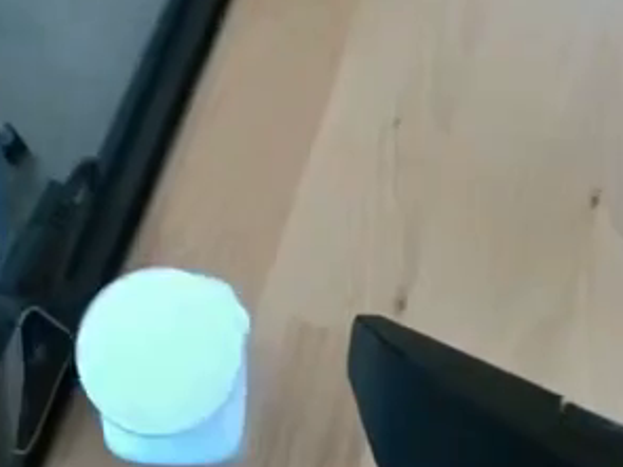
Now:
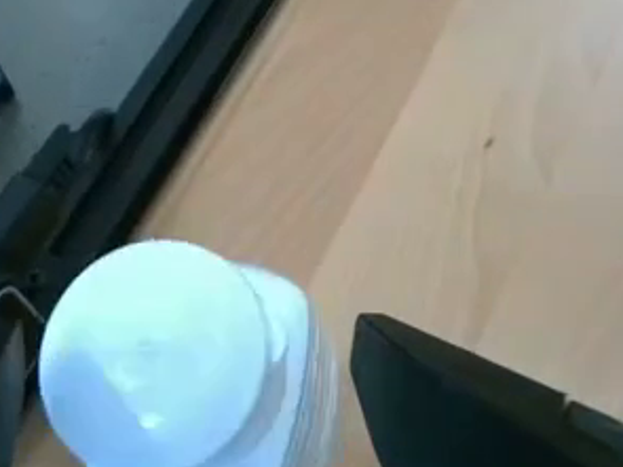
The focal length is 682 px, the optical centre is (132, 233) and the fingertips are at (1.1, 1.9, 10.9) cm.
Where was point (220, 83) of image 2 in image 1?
[176, 121]
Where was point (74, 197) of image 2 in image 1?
[75, 232]
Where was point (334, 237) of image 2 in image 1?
[286, 223]
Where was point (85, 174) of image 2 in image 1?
[80, 212]
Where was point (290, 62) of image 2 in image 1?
[228, 92]
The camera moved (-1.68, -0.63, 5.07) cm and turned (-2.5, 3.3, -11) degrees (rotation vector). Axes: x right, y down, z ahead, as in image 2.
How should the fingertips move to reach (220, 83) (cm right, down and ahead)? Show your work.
Match in image 1: (176, 121)
Lens distortion: small
With the camera's turn undone = (176, 121) rotated by (2.5, -3.3, 11) degrees = (161, 98)
Parallax in x = 161 - 220 = -59 px
Pixels from centre = 161 - 132 = 29 px
Depth = (focal length * move right - pixels from centre * move ahead) / parallax = (682 * (-1.68) - 29 * 5.07) / (-59) = (-1145.76 - 147.03) / (-59) = -1292.79 / (-59) = 21.9 cm
Right of the camera = (x - centre x) * depth / focal length = (220 - 132) * 21.9 / 682 = 2.8 cm
Down from the camera = (y - centre y) * depth / focal length = (83 - 233) * 21.9 / 682 = -4.8 cm
From the fingertips = (right, down, depth) - fingertips = (2.8, -4.8, 21.9) - (1.1, 1.9, 10.9) = (1.7, -6.7, 11.0) cm
Between the fingers? no
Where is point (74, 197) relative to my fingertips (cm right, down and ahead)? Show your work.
Match in image 1: (75, 232)
Lens distortion: small
With the camera's turn undone = (75, 232) rotated by (2.5, -3.3, 11) degrees = (39, 188)
Parallax in x = 39 - 74 = -35 px
Pixels from centre = 39 - 132 = -93 px
Depth = (focal length * move right - pixels from centre * move ahead) / parallax = (682 * (-1.68) - (-93) * 5.07) / (-35) = (-1145.76 - (-471.51)) / (-35) = -674.25 / (-35) = 19.3 cm
Right of the camera = (x - centre x) * depth / focal length = (74 - 132) * 19.3 / 682 = -1.6 cm
Down from the camera = (y - centre y) * depth / focal length = (197 - 233) * 19.3 / 682 = -1.0 cm
From the fingertips = (right, down, depth) - fingertips = (-1.6, -1.0, 19.3) - (1.1, 1.9, 10.9) = (-2.7, -2.9, 8.4) cm
Between the fingers? no
